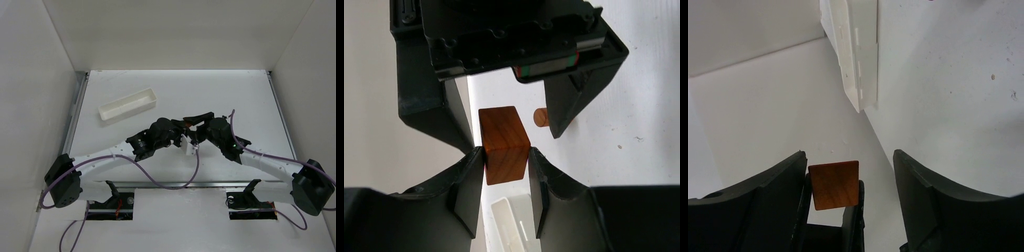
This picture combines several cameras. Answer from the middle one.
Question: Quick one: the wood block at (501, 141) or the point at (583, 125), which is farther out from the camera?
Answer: the point at (583, 125)

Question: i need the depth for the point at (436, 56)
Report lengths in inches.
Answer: 3.4 in

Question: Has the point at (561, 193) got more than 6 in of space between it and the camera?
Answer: no

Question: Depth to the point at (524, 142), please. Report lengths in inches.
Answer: 5.3 in

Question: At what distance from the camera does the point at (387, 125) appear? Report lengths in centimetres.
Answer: 53.0 cm

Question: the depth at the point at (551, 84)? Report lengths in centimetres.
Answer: 15.0 cm

